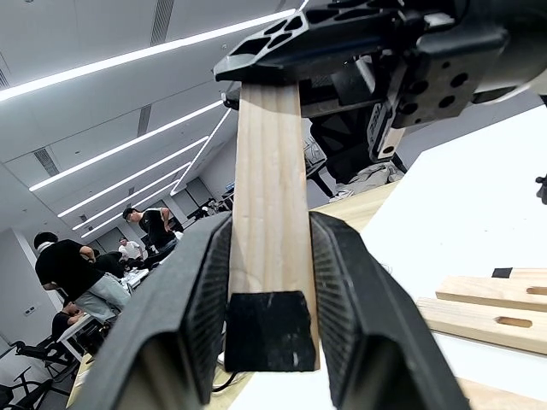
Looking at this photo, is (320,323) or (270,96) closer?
(320,323)

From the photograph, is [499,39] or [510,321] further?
[510,321]

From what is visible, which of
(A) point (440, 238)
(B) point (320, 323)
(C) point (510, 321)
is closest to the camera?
(B) point (320, 323)

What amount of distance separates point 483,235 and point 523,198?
103 millimetres

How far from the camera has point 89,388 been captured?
0.141 feet

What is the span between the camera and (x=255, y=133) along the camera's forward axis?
11.3 centimetres

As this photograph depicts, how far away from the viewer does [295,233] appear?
0.09m

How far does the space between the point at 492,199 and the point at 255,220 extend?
57.0 cm

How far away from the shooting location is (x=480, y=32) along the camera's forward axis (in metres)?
0.12

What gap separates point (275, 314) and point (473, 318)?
0.33m

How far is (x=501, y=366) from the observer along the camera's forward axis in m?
0.25

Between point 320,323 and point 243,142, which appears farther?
point 243,142

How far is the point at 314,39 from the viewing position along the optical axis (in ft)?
0.39

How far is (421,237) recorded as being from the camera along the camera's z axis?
20.31 inches

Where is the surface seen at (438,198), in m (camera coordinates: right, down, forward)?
(0.388, -0.029, 0.602)

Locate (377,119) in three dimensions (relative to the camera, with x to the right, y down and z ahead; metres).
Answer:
(0.066, -0.058, 0.163)

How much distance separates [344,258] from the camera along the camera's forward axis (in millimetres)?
65

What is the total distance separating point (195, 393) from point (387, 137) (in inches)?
6.17

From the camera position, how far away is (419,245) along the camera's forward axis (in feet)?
1.63

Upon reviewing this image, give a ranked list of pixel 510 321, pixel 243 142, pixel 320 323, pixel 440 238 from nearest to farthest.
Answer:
pixel 320 323
pixel 243 142
pixel 510 321
pixel 440 238

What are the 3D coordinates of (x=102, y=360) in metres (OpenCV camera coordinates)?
(-0.030, 0.027, 0.046)

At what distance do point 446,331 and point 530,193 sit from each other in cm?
30.9

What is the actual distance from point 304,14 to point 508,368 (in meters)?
0.35
